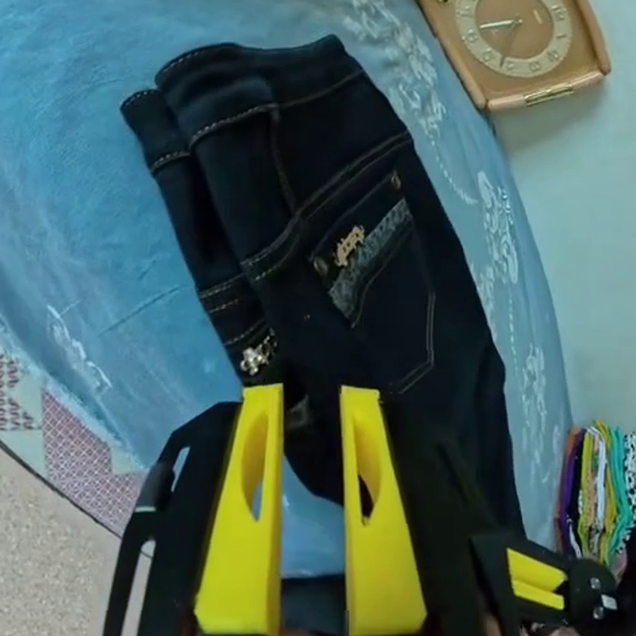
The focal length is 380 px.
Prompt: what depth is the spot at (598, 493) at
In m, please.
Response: Approx. 1.240 m

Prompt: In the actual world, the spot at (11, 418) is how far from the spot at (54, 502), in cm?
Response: Approx. 25.0 cm

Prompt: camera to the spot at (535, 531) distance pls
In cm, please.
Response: Approx. 105.1 cm

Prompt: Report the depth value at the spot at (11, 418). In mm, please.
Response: Approx. 756 mm

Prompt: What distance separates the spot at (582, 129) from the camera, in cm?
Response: Approx. 109.4 cm

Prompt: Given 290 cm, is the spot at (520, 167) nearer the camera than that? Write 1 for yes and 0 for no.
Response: 1

